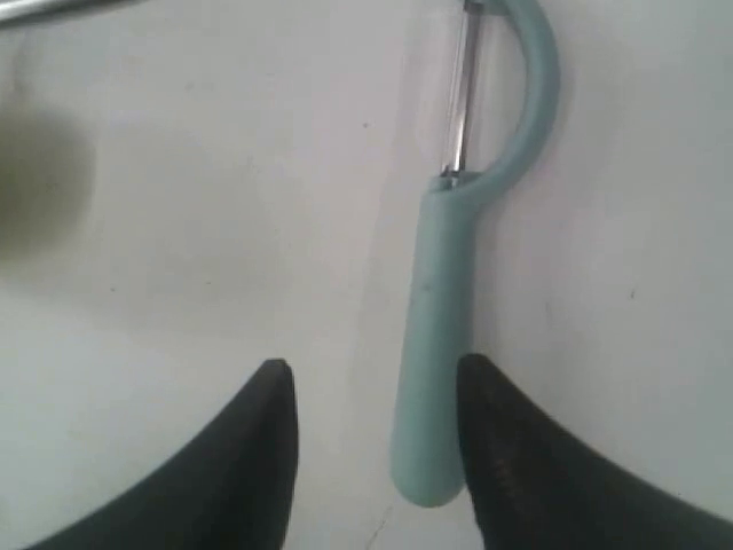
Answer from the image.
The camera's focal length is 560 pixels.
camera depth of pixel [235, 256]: 7.0 in
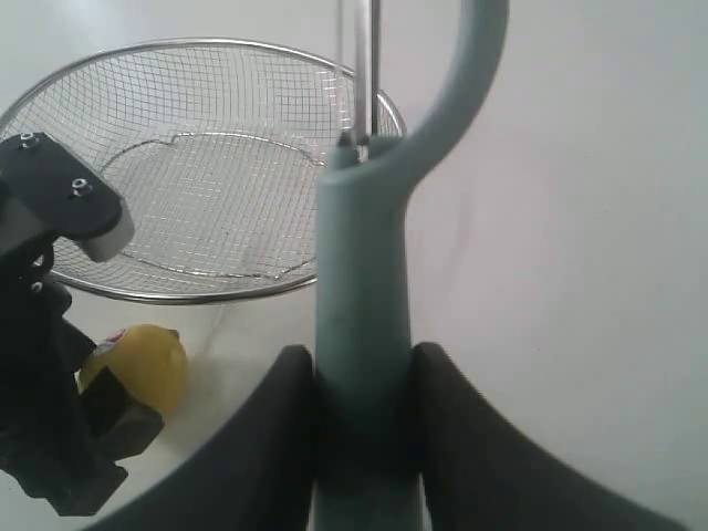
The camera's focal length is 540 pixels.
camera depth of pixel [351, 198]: 4.0 in
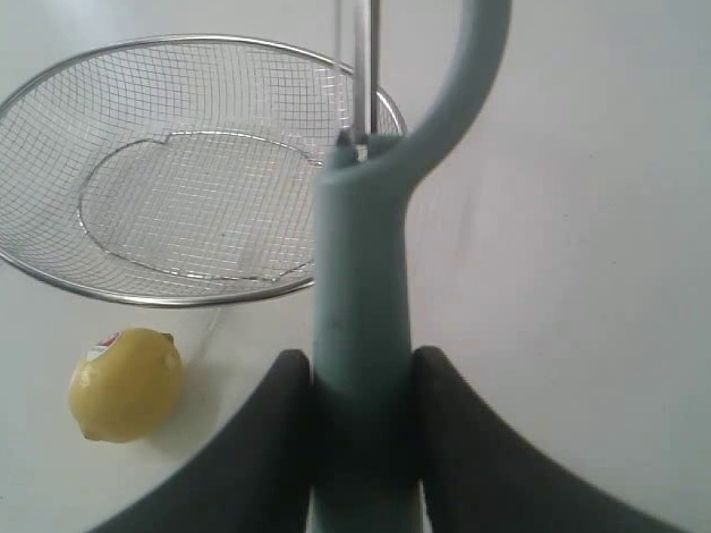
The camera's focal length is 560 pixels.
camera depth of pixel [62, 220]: 17.0 in
